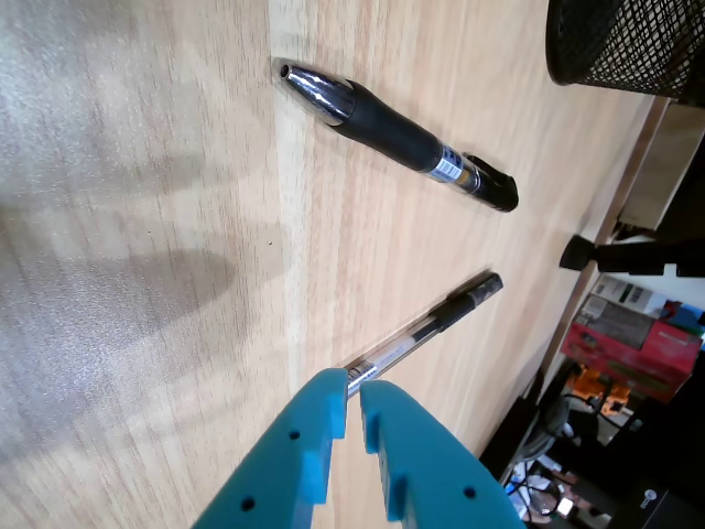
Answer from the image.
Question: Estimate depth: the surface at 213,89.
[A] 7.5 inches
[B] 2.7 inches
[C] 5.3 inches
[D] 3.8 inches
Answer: [D] 3.8 inches

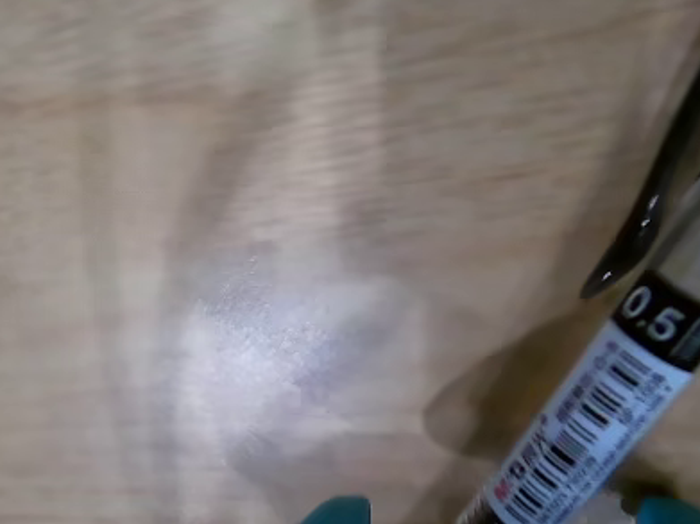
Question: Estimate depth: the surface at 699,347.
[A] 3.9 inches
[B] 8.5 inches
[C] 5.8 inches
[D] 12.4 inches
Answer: [A] 3.9 inches

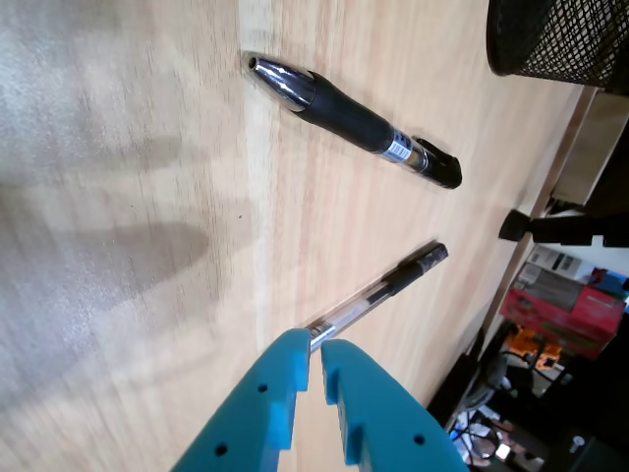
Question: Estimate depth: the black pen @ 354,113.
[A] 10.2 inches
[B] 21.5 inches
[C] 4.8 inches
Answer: [C] 4.8 inches

